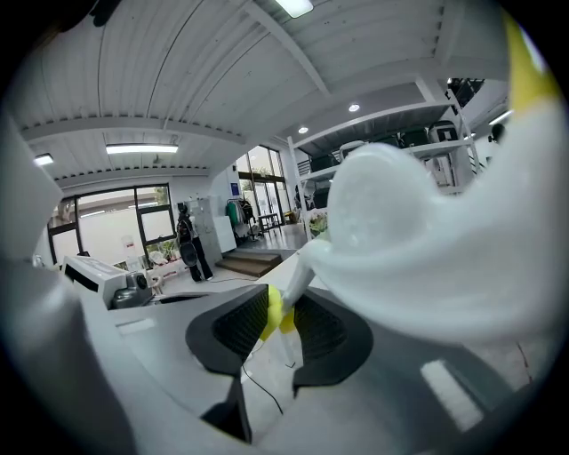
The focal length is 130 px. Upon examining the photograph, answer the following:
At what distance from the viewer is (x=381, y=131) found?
4.076ft

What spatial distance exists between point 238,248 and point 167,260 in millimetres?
2014

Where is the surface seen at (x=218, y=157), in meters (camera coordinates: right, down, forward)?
(-1.790, -1.804, 3.277)

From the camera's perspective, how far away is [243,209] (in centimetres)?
432.9

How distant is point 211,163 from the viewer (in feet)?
11.305

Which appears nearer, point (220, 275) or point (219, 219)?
point (220, 275)

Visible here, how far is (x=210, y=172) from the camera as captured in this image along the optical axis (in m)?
3.803

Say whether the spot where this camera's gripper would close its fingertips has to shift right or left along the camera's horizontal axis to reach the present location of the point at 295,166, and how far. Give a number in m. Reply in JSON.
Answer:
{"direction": "right", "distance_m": 0.161}

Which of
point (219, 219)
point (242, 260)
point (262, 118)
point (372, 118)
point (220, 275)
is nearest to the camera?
point (372, 118)

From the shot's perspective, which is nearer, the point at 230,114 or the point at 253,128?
the point at 230,114

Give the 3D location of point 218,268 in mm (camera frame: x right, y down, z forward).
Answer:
(-1638, 1160, 3094)

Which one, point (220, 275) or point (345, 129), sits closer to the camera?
point (345, 129)

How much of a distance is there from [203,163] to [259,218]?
2724 mm

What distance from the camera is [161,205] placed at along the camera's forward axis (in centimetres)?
292.7

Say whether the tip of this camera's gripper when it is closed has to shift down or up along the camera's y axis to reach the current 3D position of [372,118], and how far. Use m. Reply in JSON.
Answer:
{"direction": "up", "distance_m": 1.103}

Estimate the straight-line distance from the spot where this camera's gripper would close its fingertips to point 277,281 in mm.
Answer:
599

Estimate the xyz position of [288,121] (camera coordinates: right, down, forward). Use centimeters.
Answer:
(10.1, -191.0, 215.9)

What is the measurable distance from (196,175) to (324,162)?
12.422 ft

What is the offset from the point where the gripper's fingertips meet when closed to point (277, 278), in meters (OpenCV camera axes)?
(-0.021, 0.242, 0.571)

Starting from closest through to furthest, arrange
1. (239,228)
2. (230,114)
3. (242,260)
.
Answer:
(230,114), (242,260), (239,228)

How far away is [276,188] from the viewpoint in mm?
6201

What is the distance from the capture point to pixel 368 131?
1288mm

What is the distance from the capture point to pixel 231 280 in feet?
8.007

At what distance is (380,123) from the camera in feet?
3.583

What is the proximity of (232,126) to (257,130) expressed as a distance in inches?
20.37

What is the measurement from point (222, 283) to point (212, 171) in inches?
130.61

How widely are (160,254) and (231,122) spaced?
141.93 inches
